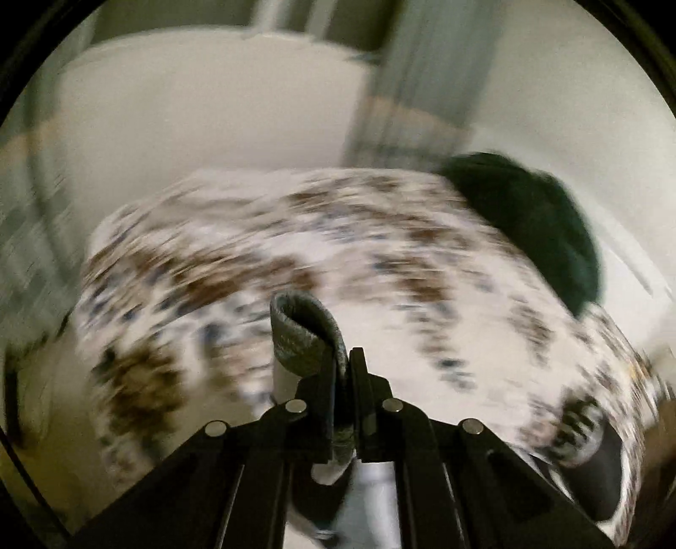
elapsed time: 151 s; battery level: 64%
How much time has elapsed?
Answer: 151 s
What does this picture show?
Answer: A black gripper is in front of a bed with a floral cover, with a piece of grey and white fabric at its jaws.
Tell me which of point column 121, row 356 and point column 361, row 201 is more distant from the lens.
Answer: Point column 361, row 201
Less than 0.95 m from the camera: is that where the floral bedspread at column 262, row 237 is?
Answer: Yep
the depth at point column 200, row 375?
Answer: 0.293 m
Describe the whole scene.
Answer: The view is of a bed in a room, covered with a pale spread patterned in brown and blue-grey flowers, with a dark green object lying near its far edge. Curtains hang by a window behind it, and pale walls surround the bed. In the foreground, a black gripper has grey and white fabric at its jaws, and another dark and patterned item lies on the right.
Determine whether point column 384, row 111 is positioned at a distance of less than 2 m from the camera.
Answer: Yep
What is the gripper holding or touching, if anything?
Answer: It appears to be pinching a piece of grey and white fabric.
